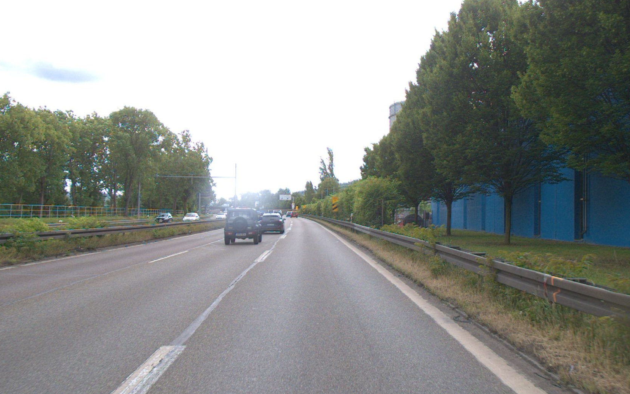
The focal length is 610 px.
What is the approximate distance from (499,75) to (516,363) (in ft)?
77.6

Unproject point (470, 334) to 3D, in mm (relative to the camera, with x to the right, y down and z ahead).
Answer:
(1975, 1651, 7699)

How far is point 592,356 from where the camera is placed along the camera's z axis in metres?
5.74

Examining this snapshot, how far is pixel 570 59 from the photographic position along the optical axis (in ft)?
60.3

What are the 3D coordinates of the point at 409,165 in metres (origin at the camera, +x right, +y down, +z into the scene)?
(6.68, -2.14, 43.31)

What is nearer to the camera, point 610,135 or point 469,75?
point 610,135

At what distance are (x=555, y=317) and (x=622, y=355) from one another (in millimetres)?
1522

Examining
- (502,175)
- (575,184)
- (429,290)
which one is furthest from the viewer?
(575,184)

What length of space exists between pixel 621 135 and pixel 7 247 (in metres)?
20.2

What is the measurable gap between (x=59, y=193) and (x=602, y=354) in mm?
76859

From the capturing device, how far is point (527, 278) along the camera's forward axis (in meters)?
8.35

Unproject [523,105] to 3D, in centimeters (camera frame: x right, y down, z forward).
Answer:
(760, -319, 2226)

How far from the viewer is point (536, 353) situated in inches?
249

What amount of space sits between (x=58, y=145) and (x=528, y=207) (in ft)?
165

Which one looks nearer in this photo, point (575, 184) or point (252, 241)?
point (252, 241)

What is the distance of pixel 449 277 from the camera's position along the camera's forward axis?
38.8ft

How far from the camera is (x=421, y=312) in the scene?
30.5 feet

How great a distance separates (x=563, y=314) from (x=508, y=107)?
2169 centimetres

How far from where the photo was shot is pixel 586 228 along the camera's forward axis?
33.9 meters

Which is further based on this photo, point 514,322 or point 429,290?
point 429,290

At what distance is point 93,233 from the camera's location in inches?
1045

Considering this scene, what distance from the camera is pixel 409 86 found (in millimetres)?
43734

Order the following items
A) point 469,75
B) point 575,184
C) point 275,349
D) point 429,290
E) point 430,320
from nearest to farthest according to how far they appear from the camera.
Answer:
point 275,349 → point 430,320 → point 429,290 → point 469,75 → point 575,184
